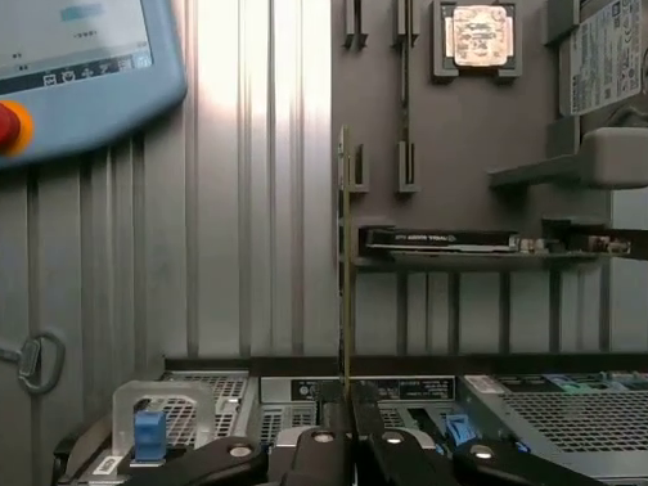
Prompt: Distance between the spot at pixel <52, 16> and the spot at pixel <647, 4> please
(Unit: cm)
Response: 37.1 cm

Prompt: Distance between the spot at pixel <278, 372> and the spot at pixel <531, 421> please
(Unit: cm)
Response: 17.1 cm

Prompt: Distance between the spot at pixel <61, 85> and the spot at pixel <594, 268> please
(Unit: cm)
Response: 41.1 cm

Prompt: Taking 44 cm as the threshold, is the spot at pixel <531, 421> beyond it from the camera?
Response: no

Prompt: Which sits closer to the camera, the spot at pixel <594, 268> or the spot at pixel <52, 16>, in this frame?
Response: the spot at pixel <52, 16>

